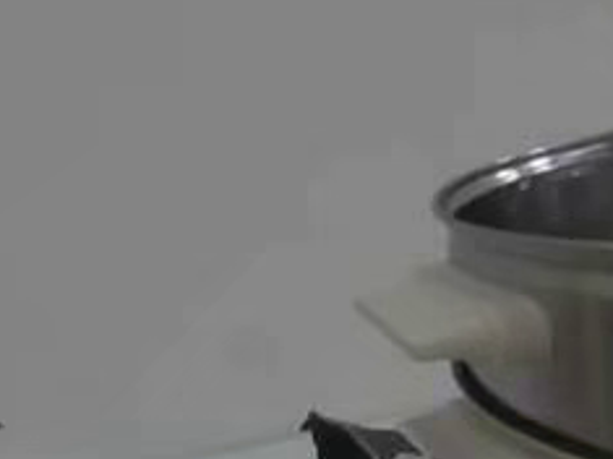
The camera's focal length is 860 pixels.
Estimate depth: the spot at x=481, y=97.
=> Around 69.0 centimetres.
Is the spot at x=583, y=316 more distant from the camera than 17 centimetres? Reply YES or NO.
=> YES.
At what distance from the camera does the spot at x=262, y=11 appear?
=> Around 63.9 centimetres.
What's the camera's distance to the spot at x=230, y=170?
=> Around 65.7 centimetres.
